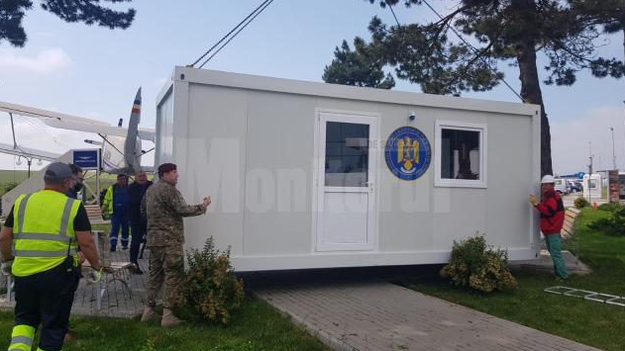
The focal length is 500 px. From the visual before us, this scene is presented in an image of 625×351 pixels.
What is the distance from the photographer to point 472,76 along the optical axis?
48.7 feet

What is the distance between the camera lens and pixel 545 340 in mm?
5054

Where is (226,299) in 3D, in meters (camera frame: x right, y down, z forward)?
(-0.95, 1.37, 5.54)

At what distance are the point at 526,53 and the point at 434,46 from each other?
2.75 metres

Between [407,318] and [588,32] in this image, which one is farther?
[588,32]

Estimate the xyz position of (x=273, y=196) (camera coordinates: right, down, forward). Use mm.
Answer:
(-515, 277, 6693)

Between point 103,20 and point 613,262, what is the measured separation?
44.9 feet

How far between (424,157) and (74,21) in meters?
10.9

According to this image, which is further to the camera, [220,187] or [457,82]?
[457,82]

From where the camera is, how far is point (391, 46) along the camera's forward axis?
14.5 meters

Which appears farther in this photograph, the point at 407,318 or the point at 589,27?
the point at 589,27

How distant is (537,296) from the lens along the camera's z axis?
23.0 ft

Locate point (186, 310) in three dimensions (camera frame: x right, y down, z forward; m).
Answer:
(-1.40, 1.51, 5.60)

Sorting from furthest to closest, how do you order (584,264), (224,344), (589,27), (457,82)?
(457,82) > (589,27) > (584,264) > (224,344)

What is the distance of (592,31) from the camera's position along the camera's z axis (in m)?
11.7

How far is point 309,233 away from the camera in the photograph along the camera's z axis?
270 inches

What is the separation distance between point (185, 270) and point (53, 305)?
2442mm

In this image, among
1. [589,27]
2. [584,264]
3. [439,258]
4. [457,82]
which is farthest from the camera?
[457,82]

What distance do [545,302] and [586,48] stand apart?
27.0 feet

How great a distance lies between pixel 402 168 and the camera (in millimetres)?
7434

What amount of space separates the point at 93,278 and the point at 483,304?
484 cm

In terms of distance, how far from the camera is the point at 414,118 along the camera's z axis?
24.6 ft

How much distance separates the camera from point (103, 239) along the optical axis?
6061 millimetres
